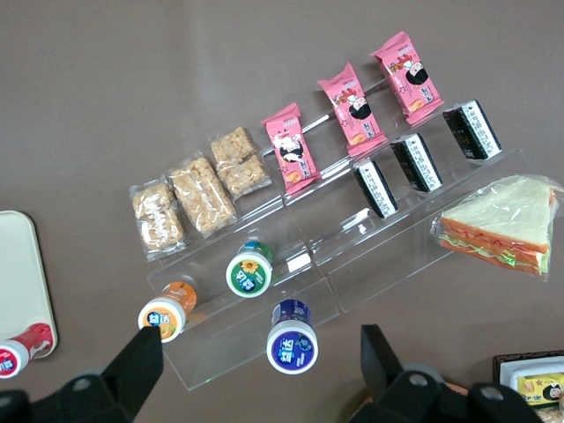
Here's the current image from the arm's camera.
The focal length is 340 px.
the orange-lidded bottle located at (166, 316) depth estimate (mm) ... 419
the blue-lidded bottle located at (292, 346) width estimate (mm) ... 52
the blue-lidded bottle located at (292, 346) range from camera (mm) ... 358
